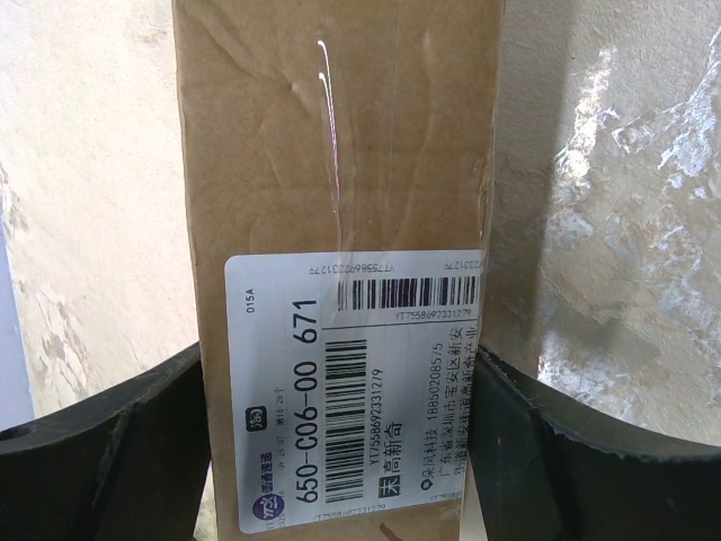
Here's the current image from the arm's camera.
Input: Measure how far the label near (354, 343) is from the gripper's fingertips. [cm] Tell me briefly.
Output: Around 3.9 centimetres to the label near (354, 343).
